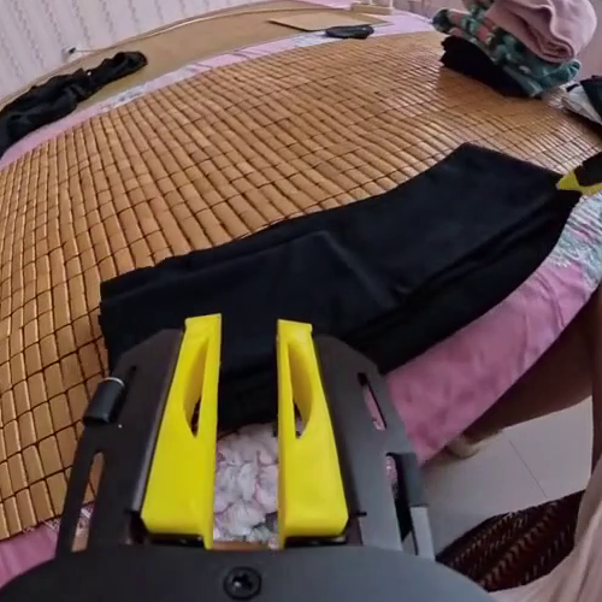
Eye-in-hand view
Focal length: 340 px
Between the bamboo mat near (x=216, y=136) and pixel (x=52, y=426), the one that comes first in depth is pixel (x=52, y=426).
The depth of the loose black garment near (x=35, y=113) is 674 mm.
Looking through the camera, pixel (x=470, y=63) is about 659 mm away.
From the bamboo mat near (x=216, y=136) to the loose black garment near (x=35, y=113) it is 644 mm.
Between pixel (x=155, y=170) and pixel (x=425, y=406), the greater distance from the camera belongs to pixel (x=155, y=170).
